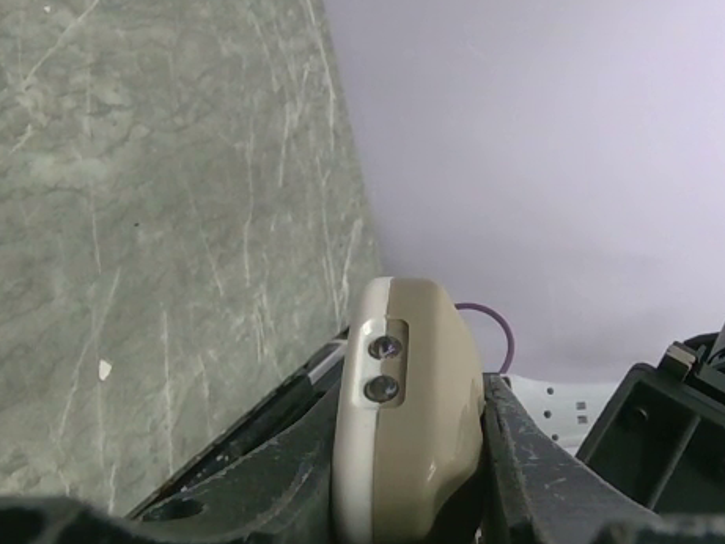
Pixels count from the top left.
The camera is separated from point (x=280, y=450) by 10.0cm.
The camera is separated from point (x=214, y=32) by 50.9cm.
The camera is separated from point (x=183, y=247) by 43.5cm.
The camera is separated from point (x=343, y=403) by 10.4cm.
